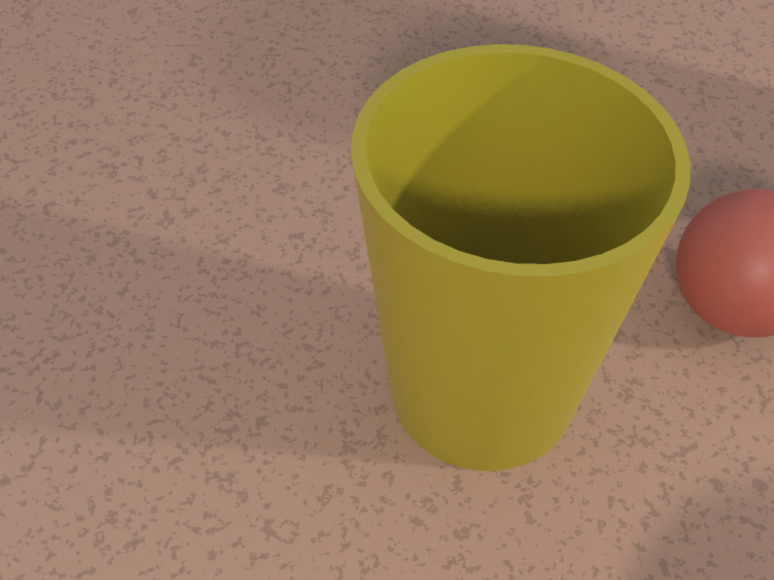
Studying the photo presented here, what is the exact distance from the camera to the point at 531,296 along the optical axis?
20.5 centimetres

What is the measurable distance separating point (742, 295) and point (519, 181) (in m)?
0.066

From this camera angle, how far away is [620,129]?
0.789 ft

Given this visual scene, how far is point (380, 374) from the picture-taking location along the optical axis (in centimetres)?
29.1

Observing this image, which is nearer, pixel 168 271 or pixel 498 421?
pixel 498 421

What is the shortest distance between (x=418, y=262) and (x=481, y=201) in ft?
0.219

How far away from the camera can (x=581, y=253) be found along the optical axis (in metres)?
0.267

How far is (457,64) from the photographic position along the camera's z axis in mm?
241

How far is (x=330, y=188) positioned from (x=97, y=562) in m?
0.137

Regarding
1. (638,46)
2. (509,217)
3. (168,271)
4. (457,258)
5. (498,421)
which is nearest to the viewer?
(457,258)

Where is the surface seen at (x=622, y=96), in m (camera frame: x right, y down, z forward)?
(0.052, -0.042, 0.236)

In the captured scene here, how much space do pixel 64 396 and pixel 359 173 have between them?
117 mm

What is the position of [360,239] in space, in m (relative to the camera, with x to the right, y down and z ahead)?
(-0.008, -0.015, 0.323)

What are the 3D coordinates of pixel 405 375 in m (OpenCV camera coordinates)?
(0.004, 0.020, 0.253)

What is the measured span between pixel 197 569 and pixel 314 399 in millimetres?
55

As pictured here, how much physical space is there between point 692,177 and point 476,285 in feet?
0.538

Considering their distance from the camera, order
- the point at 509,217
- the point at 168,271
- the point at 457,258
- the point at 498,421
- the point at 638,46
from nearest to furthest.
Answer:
the point at 457,258 < the point at 498,421 < the point at 509,217 < the point at 168,271 < the point at 638,46

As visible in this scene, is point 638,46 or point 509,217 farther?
point 638,46

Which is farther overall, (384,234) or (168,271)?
(168,271)

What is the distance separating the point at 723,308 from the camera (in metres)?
0.282

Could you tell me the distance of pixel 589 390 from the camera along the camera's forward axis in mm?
290

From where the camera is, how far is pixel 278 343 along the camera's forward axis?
29.8cm

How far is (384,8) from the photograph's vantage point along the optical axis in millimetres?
398
